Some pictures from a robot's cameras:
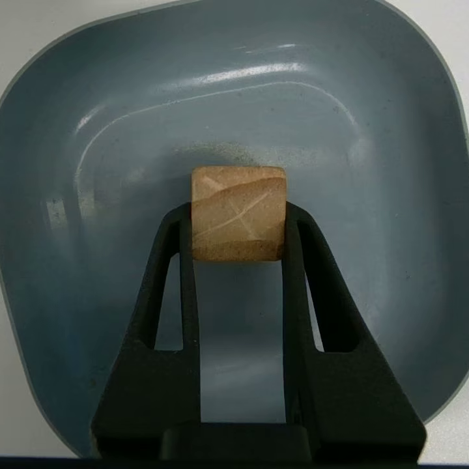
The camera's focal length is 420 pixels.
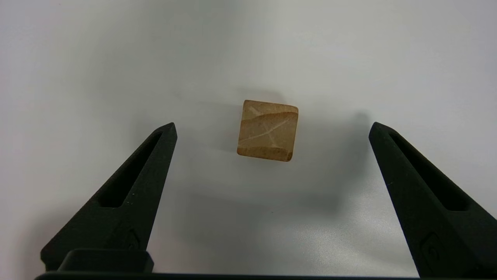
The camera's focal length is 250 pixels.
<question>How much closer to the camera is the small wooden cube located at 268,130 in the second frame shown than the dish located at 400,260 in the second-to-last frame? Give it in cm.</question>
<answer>2.6 cm.</answer>
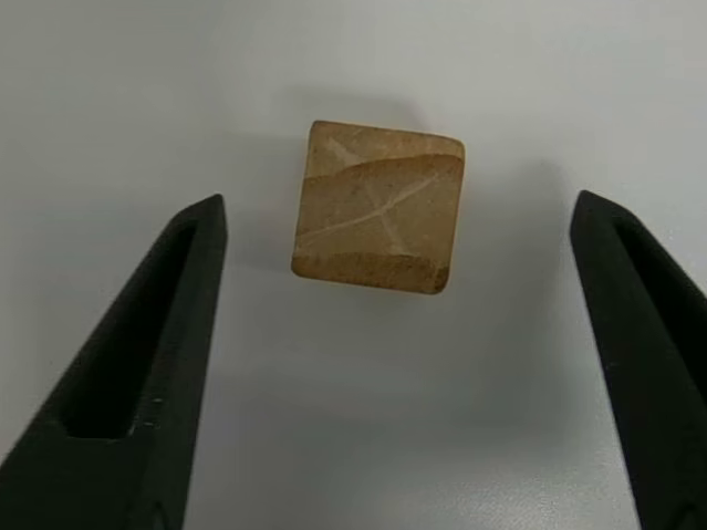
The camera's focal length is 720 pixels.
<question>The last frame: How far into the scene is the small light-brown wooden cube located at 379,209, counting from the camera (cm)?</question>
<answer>~11.1 cm.</answer>
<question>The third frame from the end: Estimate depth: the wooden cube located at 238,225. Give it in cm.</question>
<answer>~11.0 cm.</answer>
